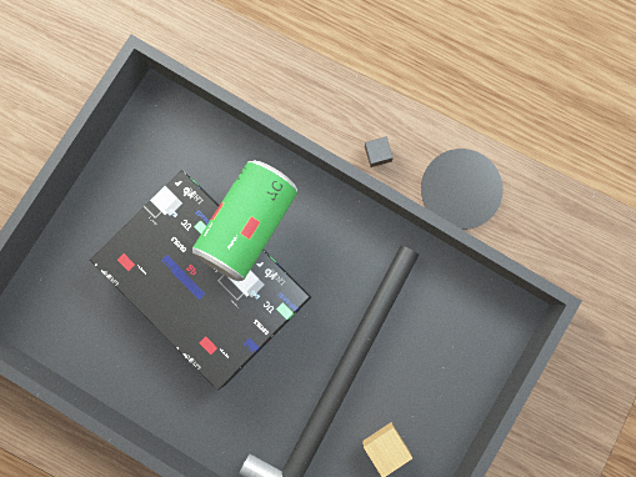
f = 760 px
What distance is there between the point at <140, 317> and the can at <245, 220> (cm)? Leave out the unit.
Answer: 21
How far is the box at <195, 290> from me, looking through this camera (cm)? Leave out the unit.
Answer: 86
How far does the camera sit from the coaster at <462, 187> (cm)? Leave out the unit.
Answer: 92
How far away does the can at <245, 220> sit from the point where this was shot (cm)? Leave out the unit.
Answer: 81
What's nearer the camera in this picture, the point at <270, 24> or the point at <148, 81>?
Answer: point at <148, 81>
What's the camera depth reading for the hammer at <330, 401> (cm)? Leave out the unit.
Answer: 88
